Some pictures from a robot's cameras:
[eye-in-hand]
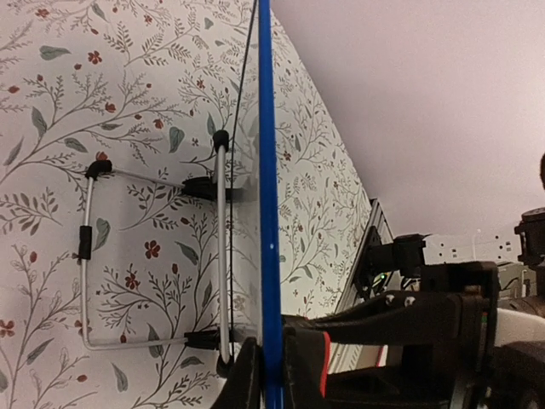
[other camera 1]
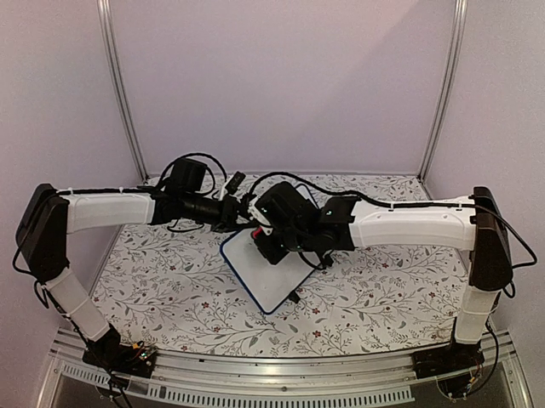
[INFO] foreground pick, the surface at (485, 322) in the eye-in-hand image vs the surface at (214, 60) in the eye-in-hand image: surface at (485, 322) in the eye-in-hand image
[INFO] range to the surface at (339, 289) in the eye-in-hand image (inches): 19.2
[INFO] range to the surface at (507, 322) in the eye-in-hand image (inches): 4.3
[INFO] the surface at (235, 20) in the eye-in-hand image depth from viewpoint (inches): 17.6
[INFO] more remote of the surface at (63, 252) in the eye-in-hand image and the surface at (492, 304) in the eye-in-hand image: surface at (63, 252) in the eye-in-hand image
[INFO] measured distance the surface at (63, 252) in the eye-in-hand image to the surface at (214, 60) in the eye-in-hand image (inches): 12.5
